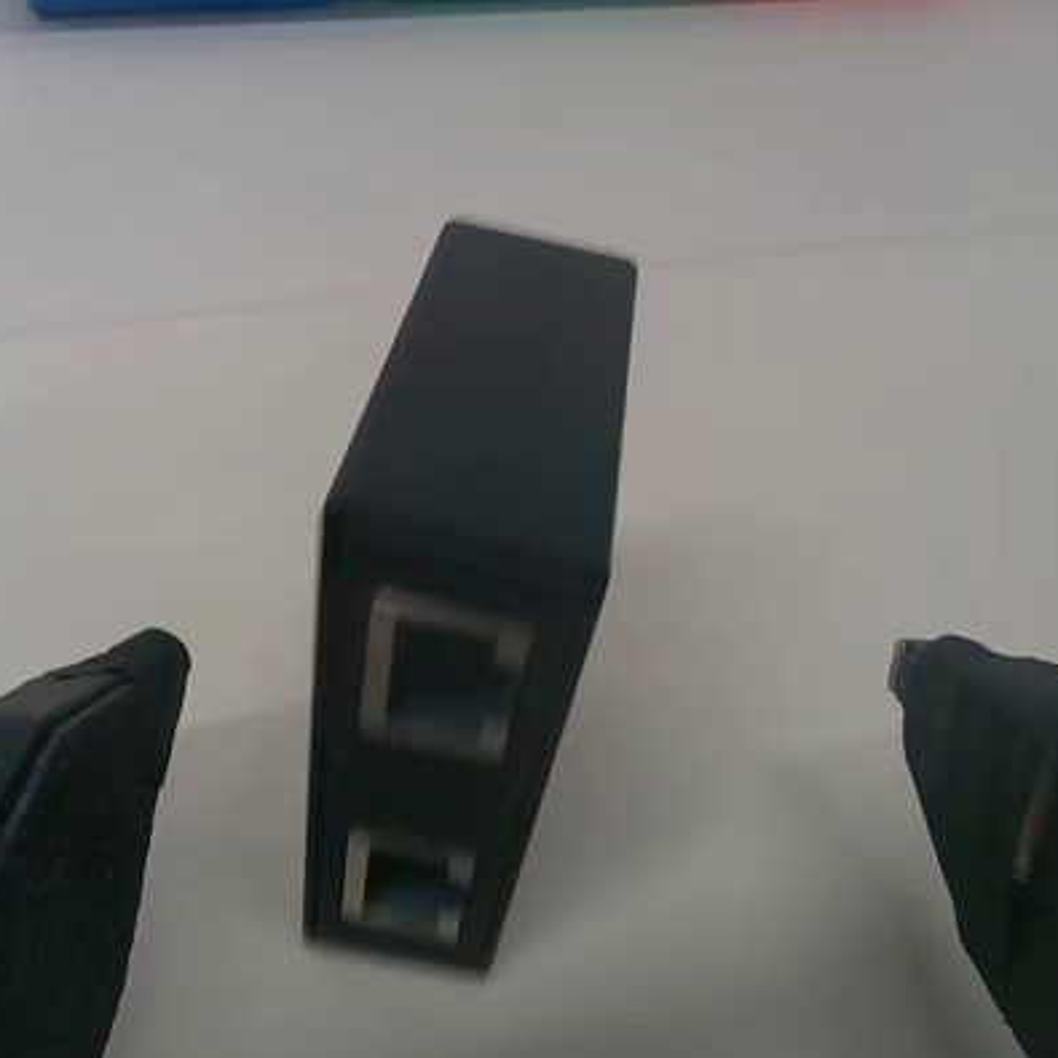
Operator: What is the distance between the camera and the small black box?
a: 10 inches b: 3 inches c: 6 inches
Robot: b
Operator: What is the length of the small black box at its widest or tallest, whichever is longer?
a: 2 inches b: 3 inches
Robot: b
